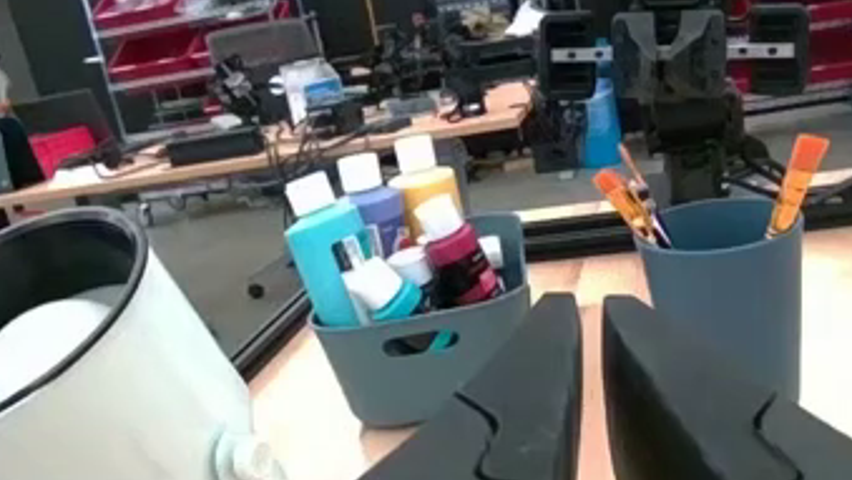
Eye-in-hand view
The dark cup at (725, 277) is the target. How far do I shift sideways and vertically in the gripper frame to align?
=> right: 3.5 in; down: 4.5 in
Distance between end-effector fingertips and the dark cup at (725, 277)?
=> 11.6 in
